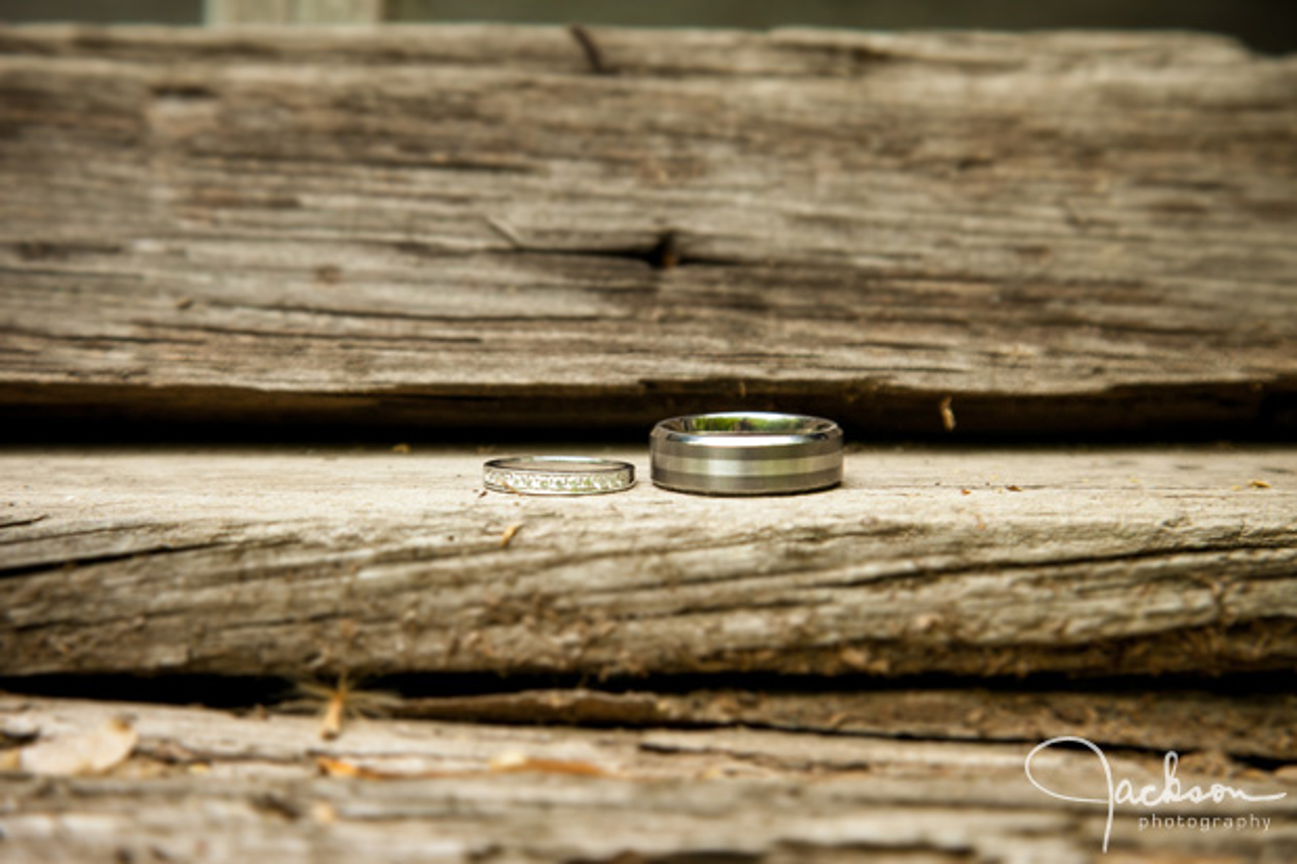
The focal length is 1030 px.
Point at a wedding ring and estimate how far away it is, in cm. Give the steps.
Location: (747, 455)
Edges: (653, 455), (842, 455)
Size in the image = 842 - 653 = 189 px
True size ≈ 2.3 cm
Depth = focal length × true size / size in the image = 1030 × 2.3 / 189 = 12.5 cm
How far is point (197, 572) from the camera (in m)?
0.114
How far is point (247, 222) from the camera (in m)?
0.166
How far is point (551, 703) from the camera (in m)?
0.112
